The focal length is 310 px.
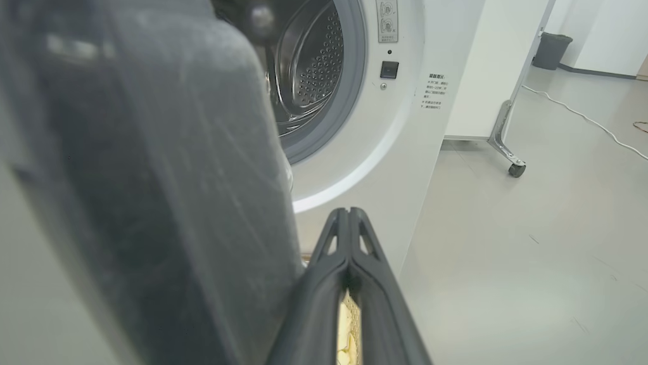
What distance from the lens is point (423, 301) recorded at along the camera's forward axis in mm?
666

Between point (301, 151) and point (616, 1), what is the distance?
3.61m

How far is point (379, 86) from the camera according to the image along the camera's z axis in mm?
406

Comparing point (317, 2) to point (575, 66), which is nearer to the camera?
point (317, 2)

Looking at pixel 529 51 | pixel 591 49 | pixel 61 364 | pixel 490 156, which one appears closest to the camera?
pixel 61 364

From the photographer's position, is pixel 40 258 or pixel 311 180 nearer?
pixel 311 180

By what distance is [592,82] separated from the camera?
2.50 m

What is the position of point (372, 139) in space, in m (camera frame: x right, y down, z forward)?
(0.071, -0.062, 0.448)

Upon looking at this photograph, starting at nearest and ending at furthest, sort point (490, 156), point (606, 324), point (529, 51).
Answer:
point (606, 324)
point (529, 51)
point (490, 156)

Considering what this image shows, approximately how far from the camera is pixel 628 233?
0.88 m

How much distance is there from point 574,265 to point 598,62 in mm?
3147

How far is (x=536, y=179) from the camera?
3.644 ft

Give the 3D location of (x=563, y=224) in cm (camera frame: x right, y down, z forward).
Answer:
(73.6, 12.9, 90.6)

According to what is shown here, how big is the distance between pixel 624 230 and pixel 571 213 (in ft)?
0.51

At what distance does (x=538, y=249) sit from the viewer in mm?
815

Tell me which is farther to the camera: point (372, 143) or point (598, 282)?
point (598, 282)

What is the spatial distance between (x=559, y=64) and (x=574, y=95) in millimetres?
1068

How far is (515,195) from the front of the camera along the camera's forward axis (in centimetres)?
101.7

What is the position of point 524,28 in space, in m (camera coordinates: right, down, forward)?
(0.686, -0.526, 0.988)

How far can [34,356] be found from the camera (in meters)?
0.53

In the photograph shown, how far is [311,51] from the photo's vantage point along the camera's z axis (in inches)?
27.85

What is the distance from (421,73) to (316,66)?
15.61 inches

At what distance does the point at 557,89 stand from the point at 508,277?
221.2 centimetres
